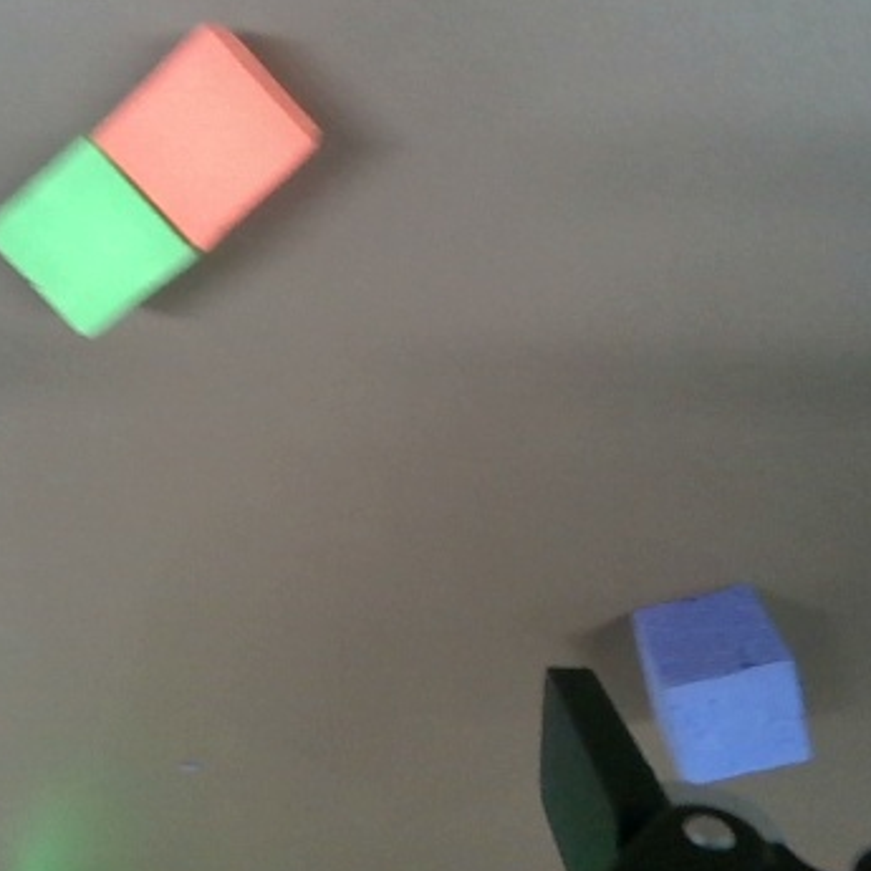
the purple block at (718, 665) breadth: 65 millimetres.
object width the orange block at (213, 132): 65 millimetres.
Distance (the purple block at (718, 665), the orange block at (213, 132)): 327 millimetres.
